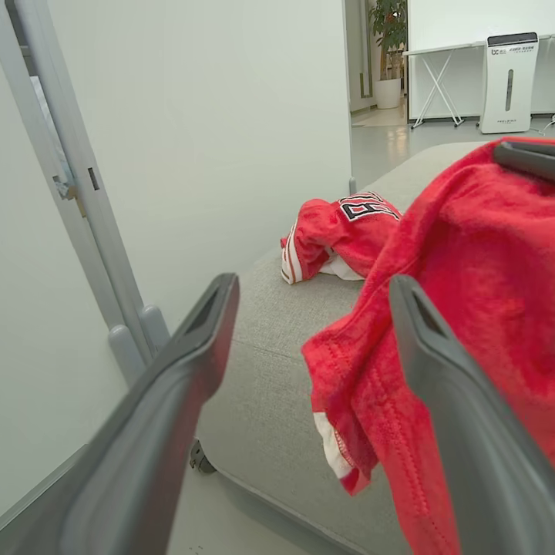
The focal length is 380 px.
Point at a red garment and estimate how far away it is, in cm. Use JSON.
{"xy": [342, 228], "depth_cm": 41.2}
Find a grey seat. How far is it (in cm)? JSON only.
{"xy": [257, 432], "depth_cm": 41.3}
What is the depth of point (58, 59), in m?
0.512
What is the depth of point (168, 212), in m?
0.707
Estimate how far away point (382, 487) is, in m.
0.333
